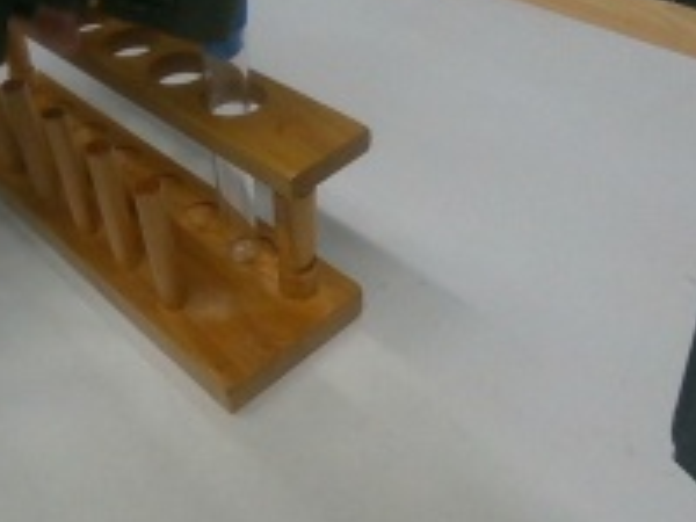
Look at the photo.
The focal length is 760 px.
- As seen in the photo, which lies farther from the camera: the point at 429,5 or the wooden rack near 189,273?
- the point at 429,5
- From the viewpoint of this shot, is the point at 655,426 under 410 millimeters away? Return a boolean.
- true
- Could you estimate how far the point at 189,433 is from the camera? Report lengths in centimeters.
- 25.5 centimeters
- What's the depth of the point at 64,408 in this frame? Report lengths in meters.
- 0.259 meters
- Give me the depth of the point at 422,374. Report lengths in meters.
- 0.277 meters
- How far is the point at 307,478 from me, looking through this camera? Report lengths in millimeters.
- 245 millimeters
